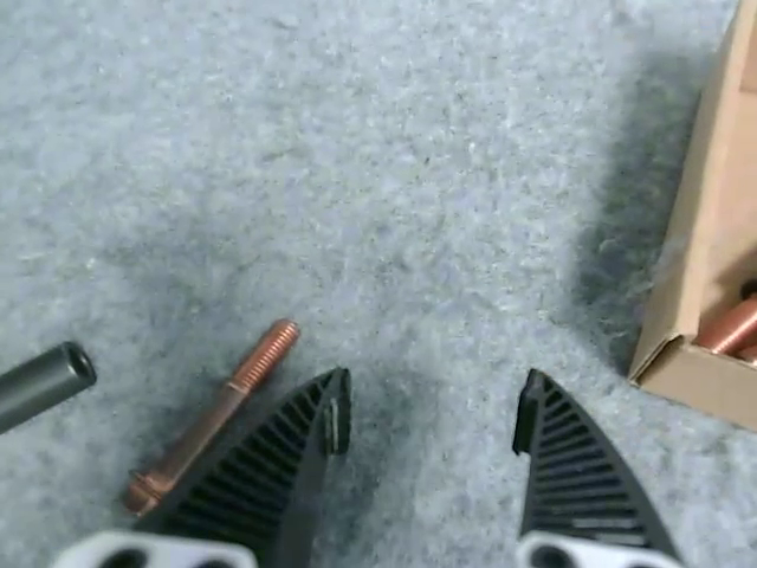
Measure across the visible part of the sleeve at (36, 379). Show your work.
Actual span ~ 1.7 cm
Edges: (26, 361), (51, 407)
Span in the image = sqrt((51 - 26)**2 + (407 - 361)**2) = 52 px
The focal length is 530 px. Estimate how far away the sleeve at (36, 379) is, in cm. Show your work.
Depth = focal length * actual span / span in the image = 530 * 1.7 / 52 = 17.3 cm
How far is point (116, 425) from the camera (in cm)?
17.2
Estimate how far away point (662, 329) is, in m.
0.144
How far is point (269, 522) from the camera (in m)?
0.084
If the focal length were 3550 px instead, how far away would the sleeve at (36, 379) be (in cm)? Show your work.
Depth = focal length * actual span / span in the image = 3550 * 1.7 / 52 = 116.1 cm
